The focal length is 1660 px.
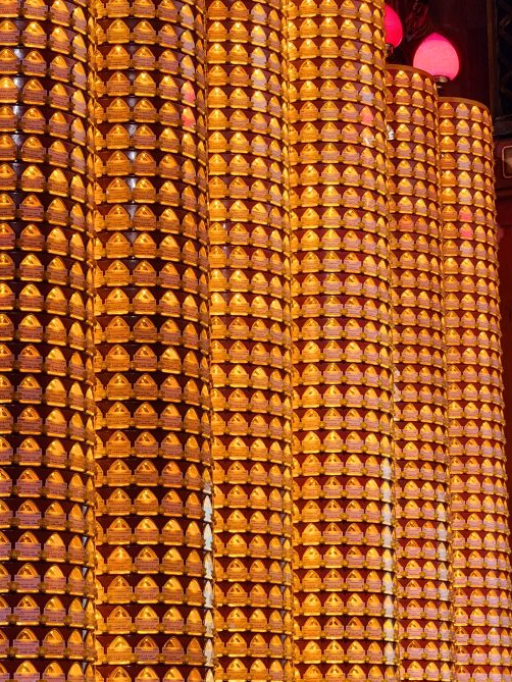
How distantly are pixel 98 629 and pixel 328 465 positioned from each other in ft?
3.99

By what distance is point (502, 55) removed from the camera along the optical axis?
7110mm

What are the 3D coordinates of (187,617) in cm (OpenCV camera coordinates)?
(-16, 63, 378)

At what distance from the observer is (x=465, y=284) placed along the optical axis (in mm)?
6089

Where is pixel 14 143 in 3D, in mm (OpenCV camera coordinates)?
(-525, -431, 3590)

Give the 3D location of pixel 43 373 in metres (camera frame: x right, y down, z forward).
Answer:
(-0.45, 0.07, 3.51)

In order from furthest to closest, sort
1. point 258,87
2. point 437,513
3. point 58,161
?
point 437,513 → point 258,87 → point 58,161

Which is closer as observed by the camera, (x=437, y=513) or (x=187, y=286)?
(x=187, y=286)

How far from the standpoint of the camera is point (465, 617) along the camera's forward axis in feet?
19.0

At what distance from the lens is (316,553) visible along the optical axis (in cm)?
468

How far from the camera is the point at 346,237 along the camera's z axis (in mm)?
4946

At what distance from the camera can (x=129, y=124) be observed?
398cm

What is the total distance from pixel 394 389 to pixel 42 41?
1.87 m

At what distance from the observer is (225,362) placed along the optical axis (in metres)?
4.37

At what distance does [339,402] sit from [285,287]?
17.1 inches

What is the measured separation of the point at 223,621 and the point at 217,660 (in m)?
0.10

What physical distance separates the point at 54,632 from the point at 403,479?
2190mm

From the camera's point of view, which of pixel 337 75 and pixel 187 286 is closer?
pixel 187 286

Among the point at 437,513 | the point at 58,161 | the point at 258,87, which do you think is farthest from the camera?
the point at 437,513

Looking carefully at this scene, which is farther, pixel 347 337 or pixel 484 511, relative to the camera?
pixel 484 511

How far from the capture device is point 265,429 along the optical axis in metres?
4.39

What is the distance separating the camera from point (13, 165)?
3581 mm

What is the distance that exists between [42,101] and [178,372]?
71 cm
